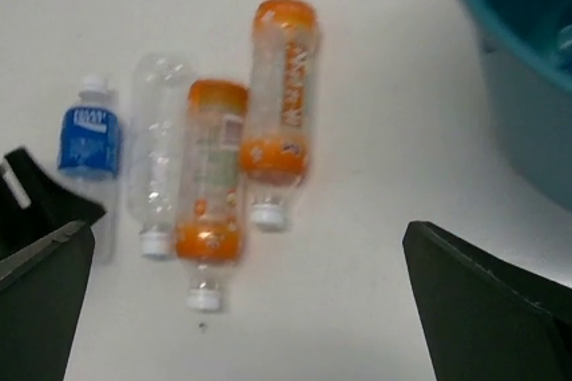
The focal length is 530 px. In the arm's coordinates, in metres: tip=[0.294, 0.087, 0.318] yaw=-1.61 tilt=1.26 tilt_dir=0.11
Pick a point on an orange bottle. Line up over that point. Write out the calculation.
Orange bottle: pixel (210, 230)
Spot straight below the gripper: (419, 316)
Offset right in the image ≈ -0.162 m
Offset up in the image ≈ 0.076 m
Image right, in the arm's axes = (cos(yaw), sin(yaw)) = (cos(-1.61), sin(-1.61)) = (-0.039, -0.999)
Image up, in the arm's axes = (-sin(yaw), cos(yaw)) = (0.999, -0.039)
Move = offset right × image right + offset up × image up = -0.162 × (-0.039, -0.999) + 0.076 × (0.999, -0.039) = (0.082, 0.159) m
New position = tip + move = (0.294, 0.087) + (0.082, 0.159) = (0.376, 0.246) m
Distance to move = √(0.082² + 0.159²) = 0.179 m
Lined up before the move (within 0.02 m)? 0.179 ≥ 0.02, so no
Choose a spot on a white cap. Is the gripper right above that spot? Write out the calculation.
White cap: pixel (266, 214)
Spot straight below the gripper: (419, 316)
Offset right in the image ≈ -0.115 m
Offset up in the image ≈ 0.089 m
Image right, in the arm's axes = (cos(yaw), sin(yaw)) = (cos(-1.61), sin(-1.61)) = (-0.039, -0.999)
Image up, in the arm's axes = (-sin(yaw), cos(yaw)) = (0.999, -0.039)
Move = offset right × image right + offset up × image up = -0.115 × (-0.039, -0.999) + 0.089 × (0.999, -0.039) = (0.093, 0.111) m
New position = tip + move = (0.294, 0.087) + (0.093, 0.111) = (0.387, 0.198) m
Distance to move = √(0.093² + 0.111²) = 0.145 m
Lined up (within 0.02 m)? 0.145 ≥ 0.02, so no
